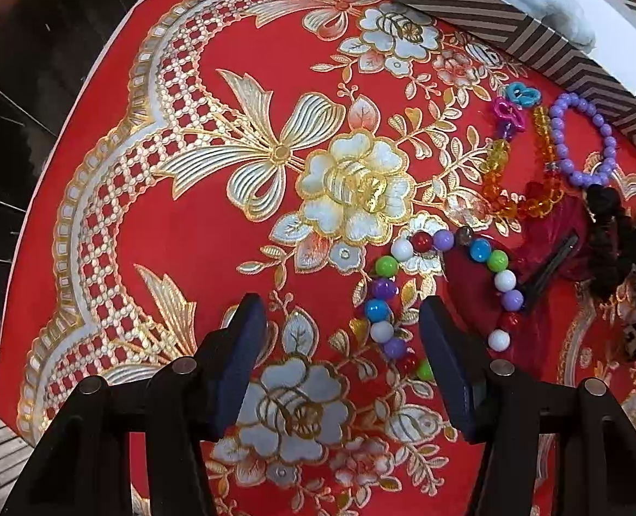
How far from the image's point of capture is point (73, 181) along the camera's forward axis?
5.42 inches

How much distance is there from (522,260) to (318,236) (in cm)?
9.4

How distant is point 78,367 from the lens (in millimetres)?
129

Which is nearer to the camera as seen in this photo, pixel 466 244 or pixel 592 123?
pixel 466 244

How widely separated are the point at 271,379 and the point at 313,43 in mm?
165

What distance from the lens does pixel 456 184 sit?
0.481 feet

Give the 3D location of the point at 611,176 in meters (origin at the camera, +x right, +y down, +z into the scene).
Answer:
(0.195, -0.048, 0.155)

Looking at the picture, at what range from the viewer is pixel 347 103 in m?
0.15

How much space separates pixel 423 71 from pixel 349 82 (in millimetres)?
42

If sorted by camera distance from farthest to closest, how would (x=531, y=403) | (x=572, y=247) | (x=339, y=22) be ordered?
(x=339, y=22) → (x=572, y=247) → (x=531, y=403)

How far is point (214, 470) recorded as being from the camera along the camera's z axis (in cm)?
12.7

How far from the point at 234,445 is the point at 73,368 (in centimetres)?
8.8

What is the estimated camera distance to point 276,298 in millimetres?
138

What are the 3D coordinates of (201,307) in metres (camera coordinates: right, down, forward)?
(-0.049, 0.022, 0.136)

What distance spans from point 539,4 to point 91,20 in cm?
36.3

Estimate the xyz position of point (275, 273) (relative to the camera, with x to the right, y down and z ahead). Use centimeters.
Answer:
(-1.8, 0.6, 13.9)

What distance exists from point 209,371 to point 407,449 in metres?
0.10

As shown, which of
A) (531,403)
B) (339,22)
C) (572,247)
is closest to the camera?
(531,403)

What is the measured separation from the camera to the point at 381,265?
136mm

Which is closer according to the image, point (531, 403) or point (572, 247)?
point (531, 403)

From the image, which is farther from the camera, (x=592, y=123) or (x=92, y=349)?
(x=592, y=123)

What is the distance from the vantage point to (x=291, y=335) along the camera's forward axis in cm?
13.7

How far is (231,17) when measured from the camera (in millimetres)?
151
